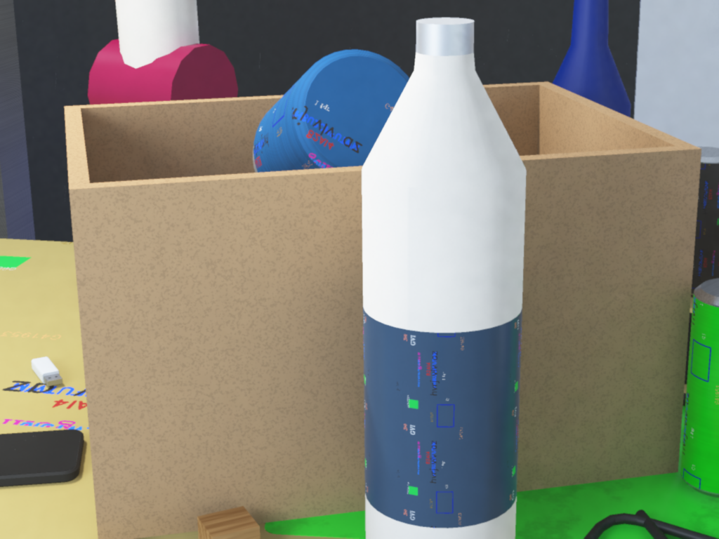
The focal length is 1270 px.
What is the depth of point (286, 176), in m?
0.726
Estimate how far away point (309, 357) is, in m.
0.762
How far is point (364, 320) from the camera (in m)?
0.704
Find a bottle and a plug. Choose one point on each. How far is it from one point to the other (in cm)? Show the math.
Bottle: at (442, 303), depth ≈ 66.0 cm
Plug: at (46, 371), depth ≈ 100.4 cm
Gap across the image ≈ 29.7 cm
Depth gap = 100.4 − 66.0 = 34.4 cm
Distance = √(gap across the image² + depth gap²) = √(29.7² + 34.4²) = 45.4 cm
